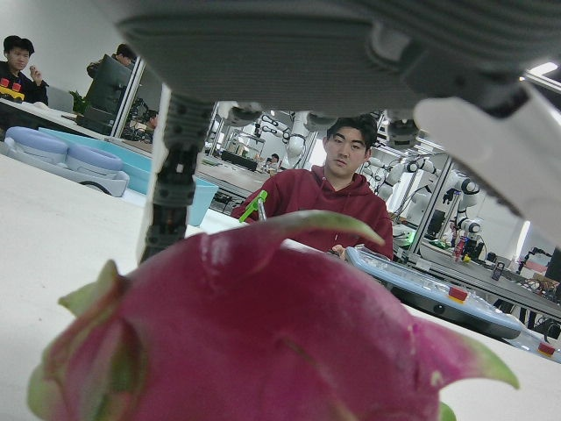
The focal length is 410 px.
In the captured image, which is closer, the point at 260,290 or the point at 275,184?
the point at 260,290

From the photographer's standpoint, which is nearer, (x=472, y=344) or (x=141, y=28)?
(x=141, y=28)

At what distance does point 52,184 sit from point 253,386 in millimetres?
499

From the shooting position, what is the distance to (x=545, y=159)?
0.076 meters

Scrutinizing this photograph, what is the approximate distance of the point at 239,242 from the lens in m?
0.124

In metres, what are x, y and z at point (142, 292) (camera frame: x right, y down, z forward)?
(-0.041, 0.024, 0.118)

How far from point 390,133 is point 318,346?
89 millimetres

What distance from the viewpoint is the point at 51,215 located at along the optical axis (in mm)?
392

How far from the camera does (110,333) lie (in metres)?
0.112

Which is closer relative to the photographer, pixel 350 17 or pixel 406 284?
pixel 350 17

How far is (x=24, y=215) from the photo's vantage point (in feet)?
1.195

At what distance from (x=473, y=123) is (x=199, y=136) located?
0.253 feet

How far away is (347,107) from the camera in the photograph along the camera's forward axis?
9.6 centimetres

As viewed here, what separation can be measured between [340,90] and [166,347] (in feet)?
0.254

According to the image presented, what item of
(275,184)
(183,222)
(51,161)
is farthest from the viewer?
(275,184)

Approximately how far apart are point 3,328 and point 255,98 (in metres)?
0.190

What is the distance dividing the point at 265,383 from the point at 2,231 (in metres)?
0.300

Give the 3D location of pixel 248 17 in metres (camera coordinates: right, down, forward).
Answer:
(-0.006, -0.036, 0.076)

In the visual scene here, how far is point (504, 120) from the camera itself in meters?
0.076

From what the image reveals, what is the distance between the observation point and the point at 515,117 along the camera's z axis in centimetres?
7.5

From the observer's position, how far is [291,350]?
0.337ft

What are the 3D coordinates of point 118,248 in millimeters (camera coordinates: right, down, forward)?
(-150, 37, 373)

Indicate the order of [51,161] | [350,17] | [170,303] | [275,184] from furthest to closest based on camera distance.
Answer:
[275,184] → [51,161] → [170,303] → [350,17]
